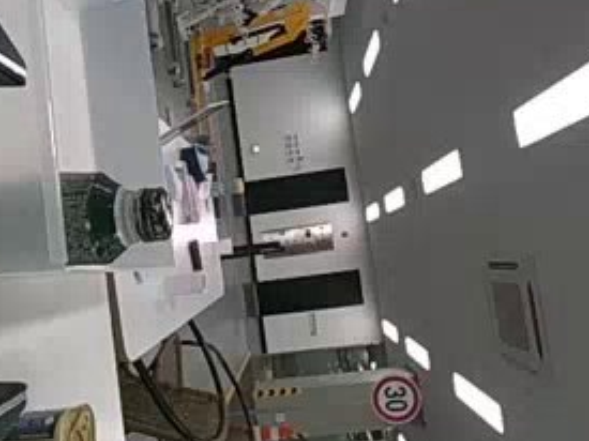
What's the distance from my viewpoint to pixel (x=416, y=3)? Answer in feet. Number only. 17.8
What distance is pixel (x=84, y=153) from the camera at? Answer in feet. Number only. 1.7
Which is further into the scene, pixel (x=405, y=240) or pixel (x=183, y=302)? pixel (x=405, y=240)
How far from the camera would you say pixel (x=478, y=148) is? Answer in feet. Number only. 14.0
